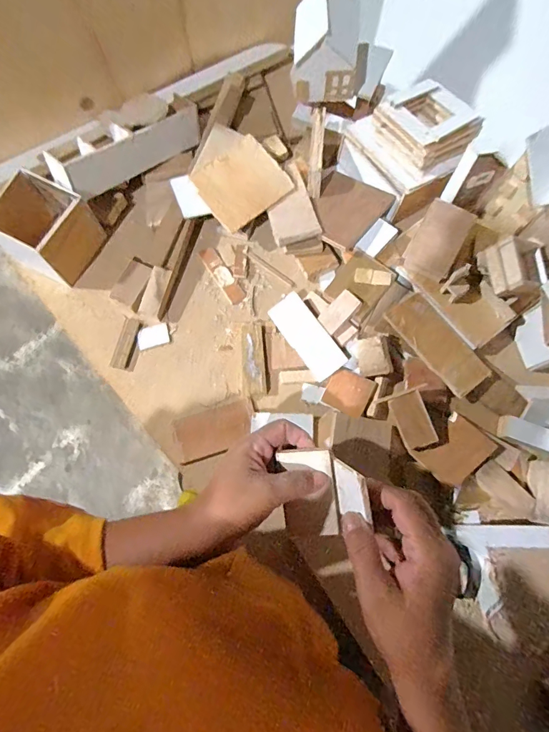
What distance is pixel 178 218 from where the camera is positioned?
0.515 metres

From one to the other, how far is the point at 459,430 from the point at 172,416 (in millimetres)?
333

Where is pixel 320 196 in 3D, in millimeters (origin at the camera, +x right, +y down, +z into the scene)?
(60, -224, 525)

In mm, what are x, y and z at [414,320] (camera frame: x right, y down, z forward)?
(169, -55, 484)

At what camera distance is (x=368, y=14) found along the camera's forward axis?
830mm

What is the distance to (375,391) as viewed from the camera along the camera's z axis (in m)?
0.470

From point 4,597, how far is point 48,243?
1.226 feet

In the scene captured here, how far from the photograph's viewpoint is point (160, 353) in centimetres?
50.8

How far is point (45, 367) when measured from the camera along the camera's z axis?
1411mm

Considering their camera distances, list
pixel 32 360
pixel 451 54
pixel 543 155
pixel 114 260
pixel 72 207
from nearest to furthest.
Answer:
pixel 543 155 < pixel 72 207 < pixel 114 260 < pixel 451 54 < pixel 32 360

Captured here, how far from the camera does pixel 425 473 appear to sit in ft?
1.452

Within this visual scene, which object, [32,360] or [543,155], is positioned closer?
[543,155]

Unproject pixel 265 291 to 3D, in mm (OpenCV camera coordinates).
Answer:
(-12, -99, 527)

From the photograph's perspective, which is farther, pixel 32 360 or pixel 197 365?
pixel 32 360

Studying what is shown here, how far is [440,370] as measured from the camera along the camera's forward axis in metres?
0.465

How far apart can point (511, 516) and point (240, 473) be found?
1.022 ft

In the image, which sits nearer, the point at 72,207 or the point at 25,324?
the point at 72,207

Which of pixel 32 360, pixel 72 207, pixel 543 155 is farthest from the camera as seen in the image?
pixel 32 360

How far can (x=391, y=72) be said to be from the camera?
90.5 cm

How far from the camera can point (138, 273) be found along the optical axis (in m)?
0.513

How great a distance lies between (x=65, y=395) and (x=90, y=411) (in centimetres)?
11.1

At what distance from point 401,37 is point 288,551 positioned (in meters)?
1.042

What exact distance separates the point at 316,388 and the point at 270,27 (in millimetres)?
557
